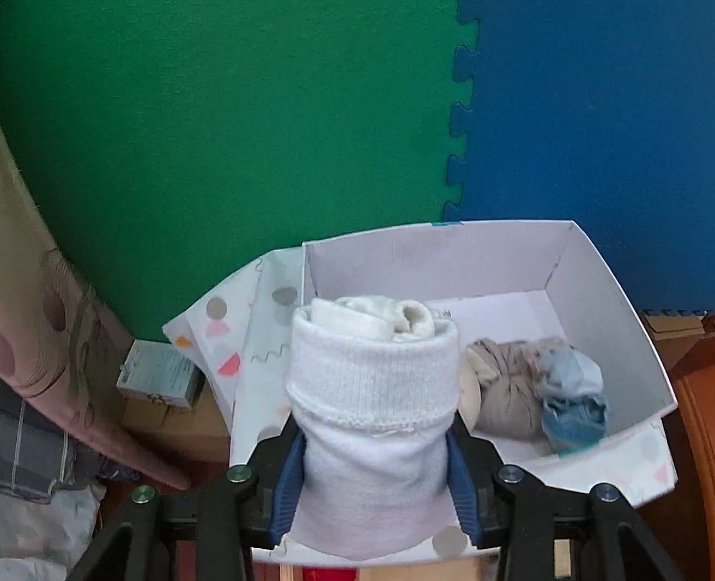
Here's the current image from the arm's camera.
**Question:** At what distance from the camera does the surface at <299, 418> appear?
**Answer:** ~0.094 metres

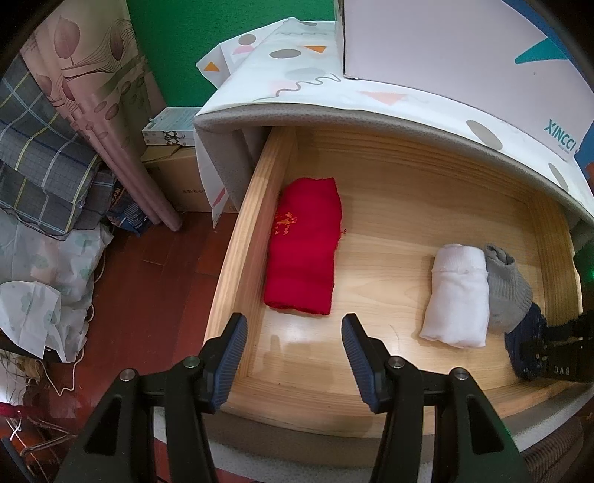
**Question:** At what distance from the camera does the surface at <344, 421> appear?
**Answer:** ~0.107 metres

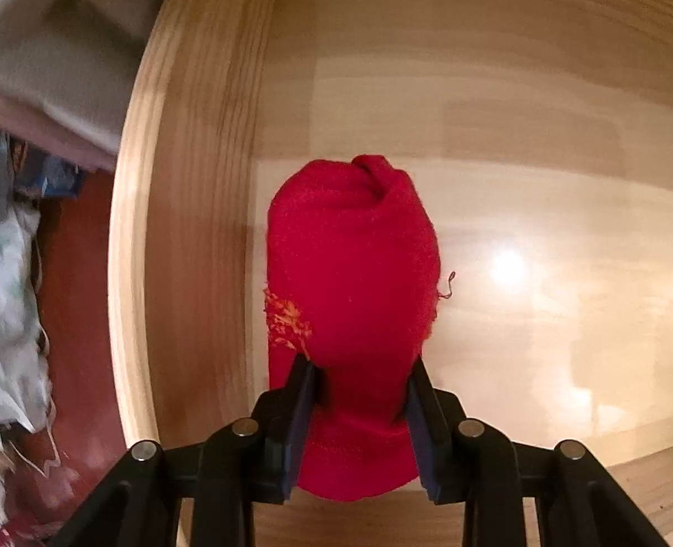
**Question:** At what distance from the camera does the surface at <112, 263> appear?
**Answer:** ~0.085 metres

